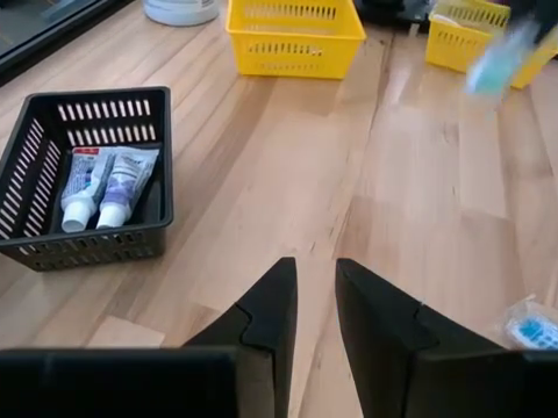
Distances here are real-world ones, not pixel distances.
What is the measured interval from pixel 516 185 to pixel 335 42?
0.24 metres

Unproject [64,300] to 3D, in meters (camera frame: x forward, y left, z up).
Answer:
(0.247, 0.141, -0.060)

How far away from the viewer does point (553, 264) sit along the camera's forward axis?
0.29 m

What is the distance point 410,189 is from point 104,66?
1.218 ft

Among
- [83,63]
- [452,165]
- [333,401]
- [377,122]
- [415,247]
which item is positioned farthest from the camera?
[83,63]

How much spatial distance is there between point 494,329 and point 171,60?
43.4 centimetres

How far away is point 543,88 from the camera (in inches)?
18.90

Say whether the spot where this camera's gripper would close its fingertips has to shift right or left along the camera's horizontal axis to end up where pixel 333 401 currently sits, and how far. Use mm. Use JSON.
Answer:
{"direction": "right", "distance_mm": 20}

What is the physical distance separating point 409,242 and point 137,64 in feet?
1.21

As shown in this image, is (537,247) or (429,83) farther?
(429,83)

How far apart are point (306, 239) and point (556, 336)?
0.17 m

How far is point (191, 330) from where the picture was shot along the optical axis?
24.0cm

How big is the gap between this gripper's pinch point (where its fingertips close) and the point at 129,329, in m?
0.17

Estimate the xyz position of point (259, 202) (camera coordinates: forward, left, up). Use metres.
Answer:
(0.316, 0.016, 0.005)

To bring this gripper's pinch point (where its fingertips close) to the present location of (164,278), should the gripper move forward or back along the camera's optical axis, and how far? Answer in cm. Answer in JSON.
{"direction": "forward", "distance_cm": 15.4}

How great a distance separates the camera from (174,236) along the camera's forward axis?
0.29 meters

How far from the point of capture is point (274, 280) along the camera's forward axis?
0.09 m

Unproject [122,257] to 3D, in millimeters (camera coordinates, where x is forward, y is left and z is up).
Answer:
(263, 109, -34)

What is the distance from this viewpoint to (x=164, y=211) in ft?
0.77

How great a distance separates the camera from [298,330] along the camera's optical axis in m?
0.24

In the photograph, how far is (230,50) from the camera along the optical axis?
0.49 metres

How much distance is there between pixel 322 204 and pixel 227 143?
115 millimetres

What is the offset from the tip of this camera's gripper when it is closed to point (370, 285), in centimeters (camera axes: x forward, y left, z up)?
(-2.4, -0.9, 0.3)

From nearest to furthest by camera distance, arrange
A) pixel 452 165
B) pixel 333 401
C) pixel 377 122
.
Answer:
pixel 333 401
pixel 452 165
pixel 377 122

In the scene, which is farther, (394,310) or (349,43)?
(349,43)

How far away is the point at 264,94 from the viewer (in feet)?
1.39

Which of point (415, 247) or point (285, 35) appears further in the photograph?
point (285, 35)
